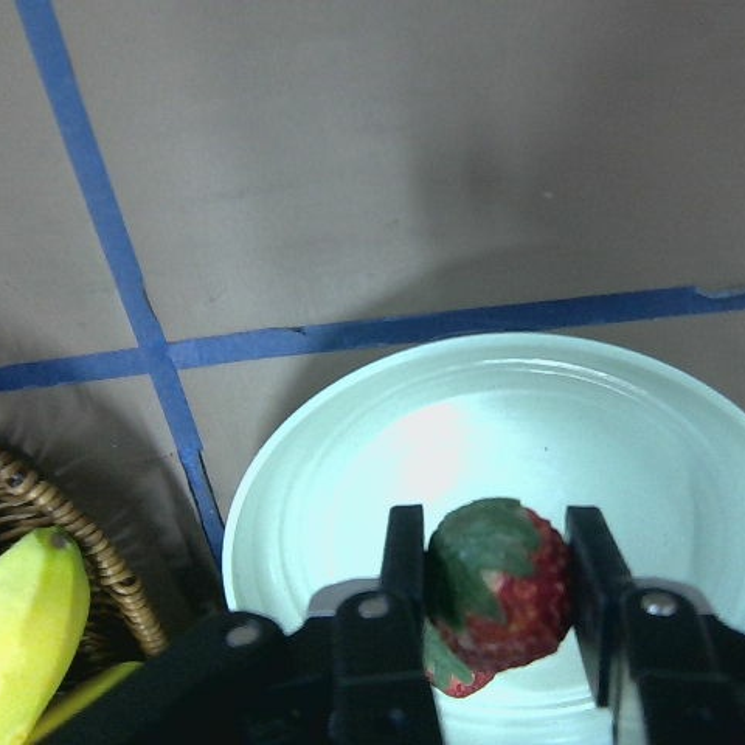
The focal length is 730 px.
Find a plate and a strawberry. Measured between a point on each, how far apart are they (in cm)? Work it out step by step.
Plate: at (683, 498), depth ≈ 24.2 cm
Strawberry: at (494, 592), depth ≈ 12.7 cm
Difference across the image ≈ 7.1 cm
Depth difference = 24.2 − 12.7 = 11.5 cm
Total distance = √(difference across the image² + depth difference²) = √(7.1² + 11.5²) = 13.5 cm
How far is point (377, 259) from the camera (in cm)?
22.0
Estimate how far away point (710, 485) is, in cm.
23.5
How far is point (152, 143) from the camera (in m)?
0.21
